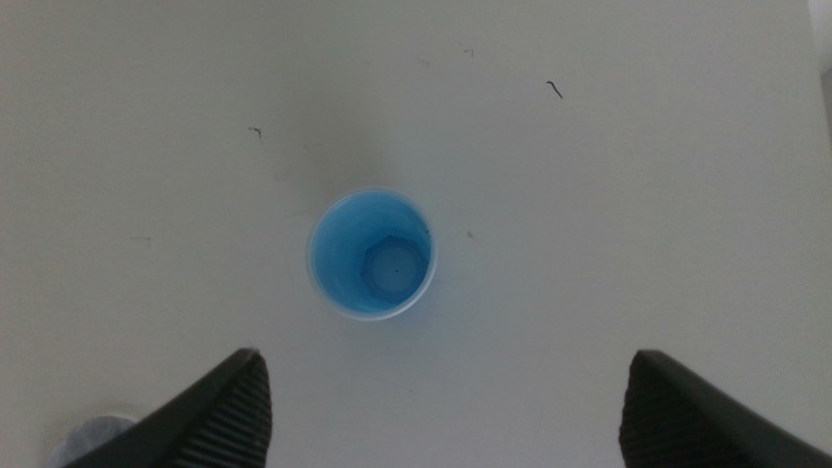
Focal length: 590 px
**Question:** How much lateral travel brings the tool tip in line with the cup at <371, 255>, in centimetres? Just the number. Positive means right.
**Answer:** -3.6

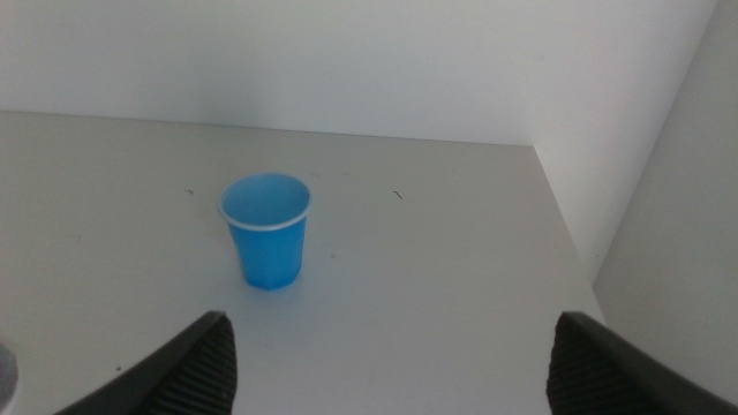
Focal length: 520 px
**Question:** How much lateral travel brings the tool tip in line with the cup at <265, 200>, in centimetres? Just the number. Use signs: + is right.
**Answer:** -9.1

